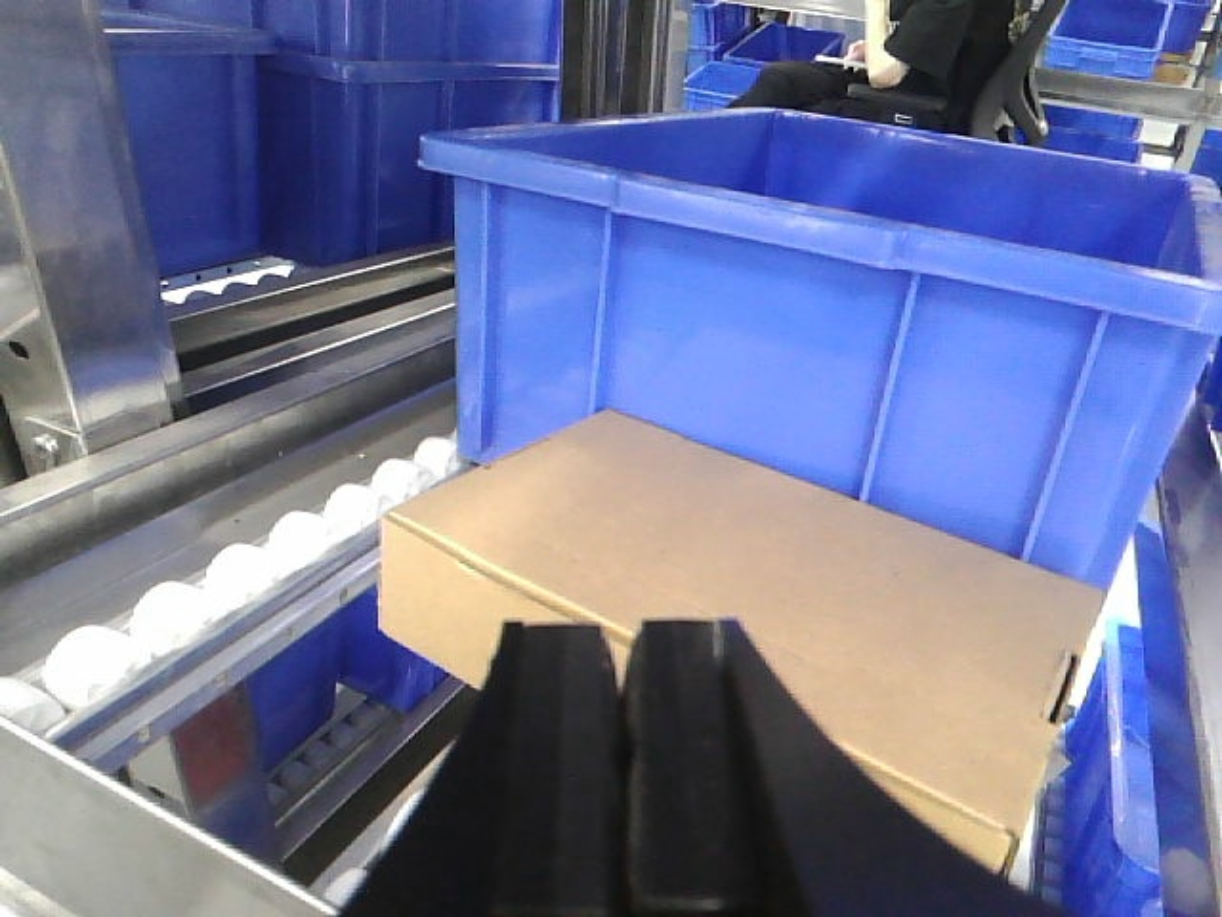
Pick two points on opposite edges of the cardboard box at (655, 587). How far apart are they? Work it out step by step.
Real size ≈ 23.5 cm
Endpoints: (412, 501), (1054, 729)
Size in the image = √((1054 - 412)² + (729 - 501)²) = 681 px
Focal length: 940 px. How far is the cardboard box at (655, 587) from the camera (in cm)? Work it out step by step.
Depth = focal length · real size / size in the image = 940 · 23.5 / 681 = 32.4 cm
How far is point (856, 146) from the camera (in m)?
0.788
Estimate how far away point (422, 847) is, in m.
0.075
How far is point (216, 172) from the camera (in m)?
0.770
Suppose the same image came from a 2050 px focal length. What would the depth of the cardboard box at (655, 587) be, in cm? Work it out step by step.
Depth = focal length · real size / size in the image = 2050 · 23.5 / 681 = 70.7 cm
